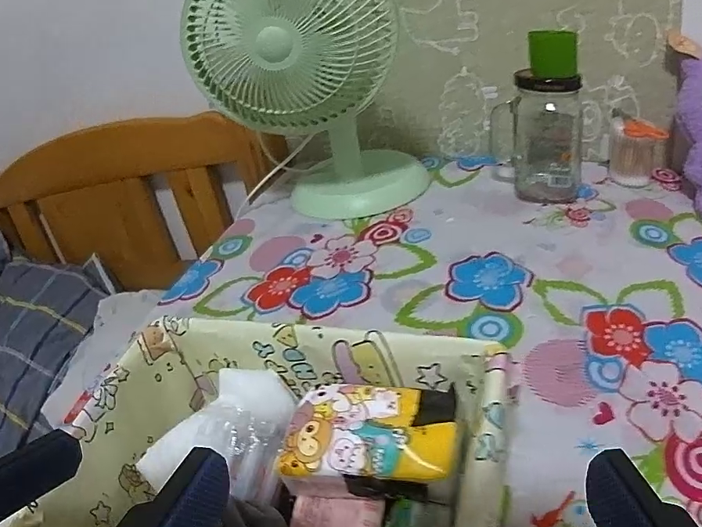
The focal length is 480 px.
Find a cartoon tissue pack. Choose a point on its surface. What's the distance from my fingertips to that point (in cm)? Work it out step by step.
Where the fingertips would meet: at (409, 455), depth ≈ 12.9 cm
Cartoon tissue pack: at (372, 436), depth ≈ 19.0 cm
Forward = object depth - fingertip depth = 19.0 - 12.9 = 6.1 cm
Right of the fingertips ≈ -1.5 cm
Down from the fingertips ≈ 0.9 cm
Distance = √(forward² + right² + down²) = √(6.1² + (-1.5)² + 0.9²) = 6.3 cm
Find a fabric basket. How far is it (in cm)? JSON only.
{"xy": [481, 491], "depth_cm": 15.5}
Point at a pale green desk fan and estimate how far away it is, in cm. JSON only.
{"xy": [289, 45], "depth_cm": 36.8}
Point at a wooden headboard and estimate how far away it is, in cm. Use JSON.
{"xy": [121, 193], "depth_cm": 77.8}
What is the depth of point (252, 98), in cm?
41.5
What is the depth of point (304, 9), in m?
0.348
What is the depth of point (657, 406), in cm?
28.2
